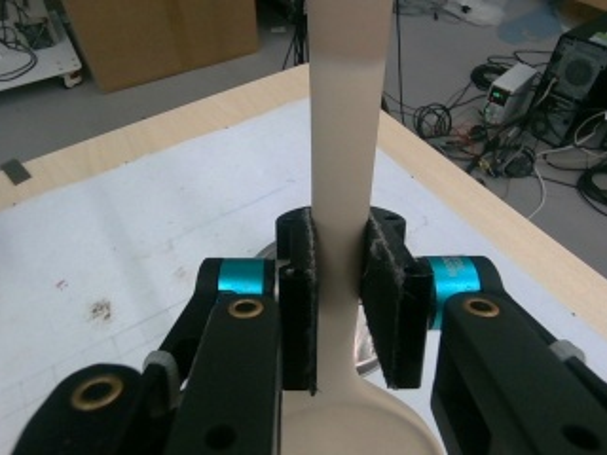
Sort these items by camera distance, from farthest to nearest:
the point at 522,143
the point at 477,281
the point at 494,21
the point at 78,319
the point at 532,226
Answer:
1. the point at 494,21
2. the point at 522,143
3. the point at 532,226
4. the point at 78,319
5. the point at 477,281

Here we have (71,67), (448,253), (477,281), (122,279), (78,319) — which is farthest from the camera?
(71,67)

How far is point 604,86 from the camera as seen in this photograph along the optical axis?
1326 millimetres

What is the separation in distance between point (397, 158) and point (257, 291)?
438 mm

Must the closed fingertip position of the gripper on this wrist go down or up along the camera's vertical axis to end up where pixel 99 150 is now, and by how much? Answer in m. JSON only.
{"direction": "up", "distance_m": 0.104}

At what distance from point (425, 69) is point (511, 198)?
82.1 cm

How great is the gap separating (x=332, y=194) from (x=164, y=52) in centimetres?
195.1

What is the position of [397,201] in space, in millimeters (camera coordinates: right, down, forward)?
(97, -27, 431)

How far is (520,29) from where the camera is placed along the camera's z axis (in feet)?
6.89

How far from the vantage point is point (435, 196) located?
1.473ft

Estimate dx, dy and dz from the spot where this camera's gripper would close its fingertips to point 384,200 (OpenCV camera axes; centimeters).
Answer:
(7.8, -3.5, 32.0)

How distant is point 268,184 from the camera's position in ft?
1.48

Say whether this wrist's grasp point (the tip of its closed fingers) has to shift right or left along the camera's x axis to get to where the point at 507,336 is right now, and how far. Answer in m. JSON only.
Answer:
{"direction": "right", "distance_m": 0.024}

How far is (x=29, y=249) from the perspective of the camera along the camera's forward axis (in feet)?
1.29

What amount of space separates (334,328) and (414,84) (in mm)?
1855

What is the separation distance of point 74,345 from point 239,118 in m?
0.35

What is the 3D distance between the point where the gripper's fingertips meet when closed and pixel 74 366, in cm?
29.7

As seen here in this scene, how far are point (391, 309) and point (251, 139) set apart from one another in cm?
44.4

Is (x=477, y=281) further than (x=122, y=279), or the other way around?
(x=122, y=279)

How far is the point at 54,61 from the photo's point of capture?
1.75m

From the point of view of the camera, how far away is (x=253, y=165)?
470 millimetres

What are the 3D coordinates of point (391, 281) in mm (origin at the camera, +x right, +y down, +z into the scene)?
(17, 11, 81)

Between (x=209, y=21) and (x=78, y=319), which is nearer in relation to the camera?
(x=78, y=319)

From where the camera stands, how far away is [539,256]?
1.311 feet

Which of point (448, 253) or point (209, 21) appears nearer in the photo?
point (448, 253)

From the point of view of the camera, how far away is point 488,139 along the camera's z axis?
1500 mm

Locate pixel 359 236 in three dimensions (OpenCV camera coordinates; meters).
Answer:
(0.013, 0.002, 0.101)
